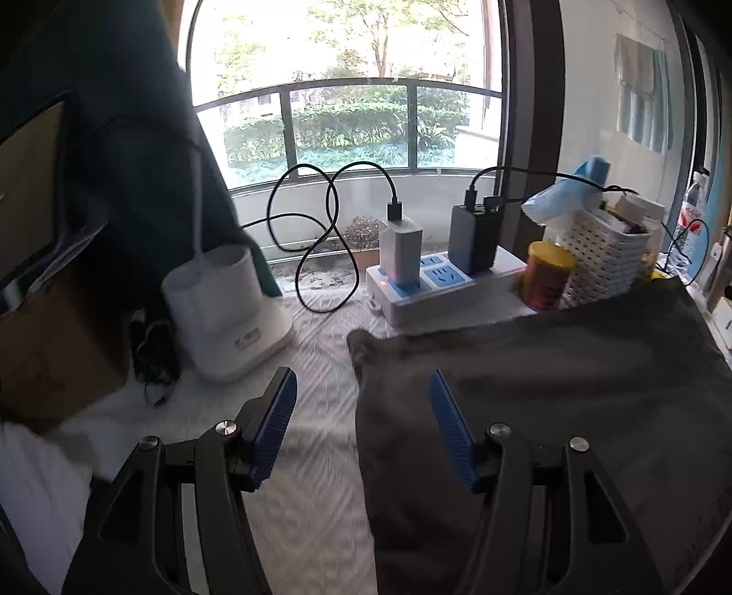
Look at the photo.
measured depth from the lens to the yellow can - 247 millimeters
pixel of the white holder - [224, 311]
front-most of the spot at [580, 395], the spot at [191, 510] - the spot at [191, 510]
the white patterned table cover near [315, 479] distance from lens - 152 millimeters
